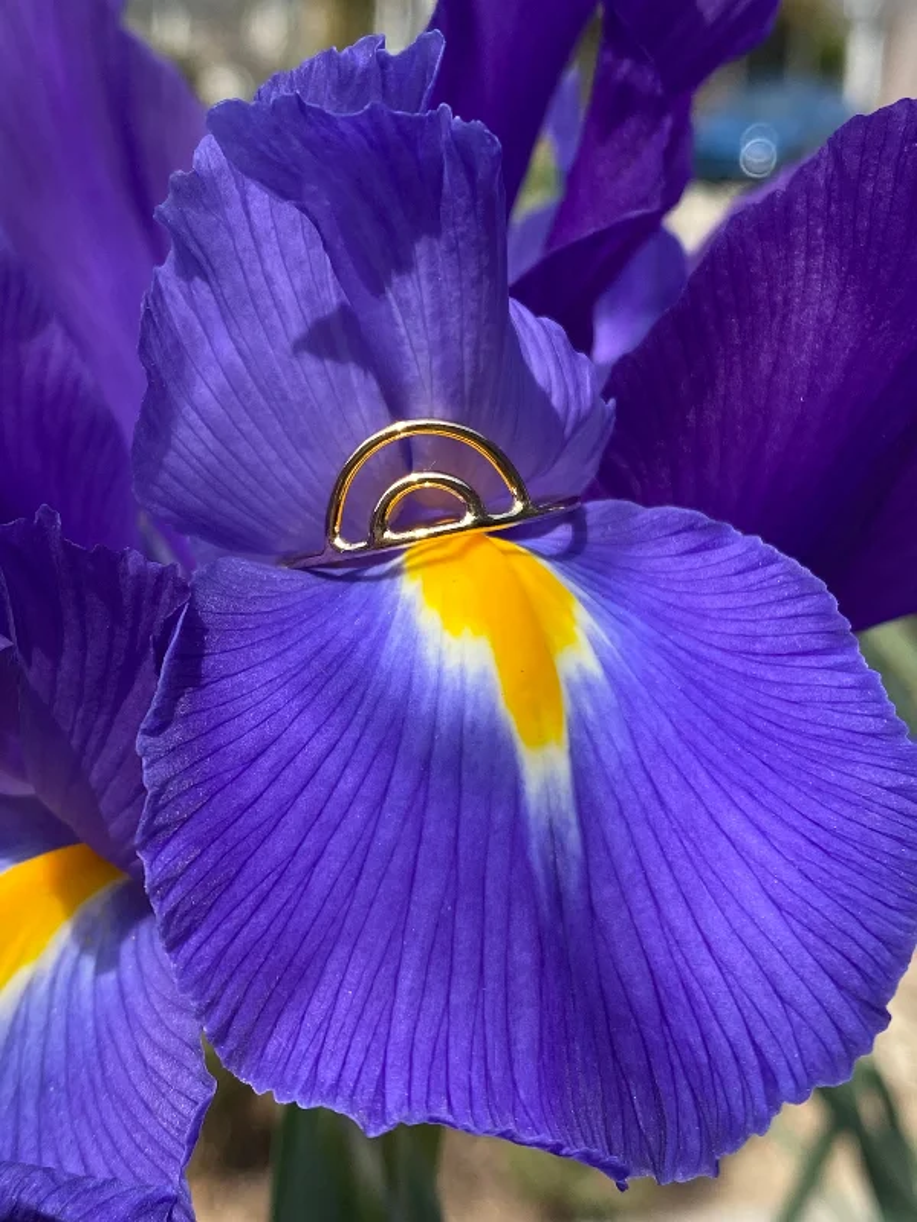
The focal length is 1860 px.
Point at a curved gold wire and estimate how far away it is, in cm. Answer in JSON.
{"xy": [422, 481], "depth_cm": 12.4}
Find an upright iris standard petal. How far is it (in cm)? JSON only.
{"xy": [341, 321], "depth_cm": 12.0}
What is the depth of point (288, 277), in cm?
11.9
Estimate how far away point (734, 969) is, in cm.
11.3
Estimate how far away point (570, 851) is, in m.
0.115
